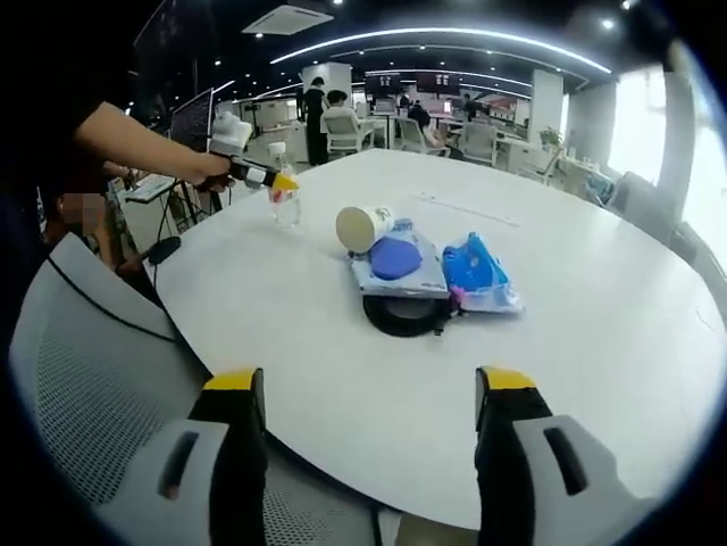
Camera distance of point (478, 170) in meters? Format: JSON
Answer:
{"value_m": 0.870}
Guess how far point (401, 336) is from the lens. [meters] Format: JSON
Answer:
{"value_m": 0.264}
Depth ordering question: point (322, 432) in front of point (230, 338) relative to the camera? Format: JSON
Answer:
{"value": true}
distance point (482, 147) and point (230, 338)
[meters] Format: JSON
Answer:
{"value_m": 3.265}
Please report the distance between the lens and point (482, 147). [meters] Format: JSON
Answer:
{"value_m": 2.560}
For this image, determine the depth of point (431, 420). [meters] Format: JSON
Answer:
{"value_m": 0.183}
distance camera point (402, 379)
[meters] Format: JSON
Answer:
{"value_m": 0.221}
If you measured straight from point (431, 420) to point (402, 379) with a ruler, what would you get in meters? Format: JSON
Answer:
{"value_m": 0.053}
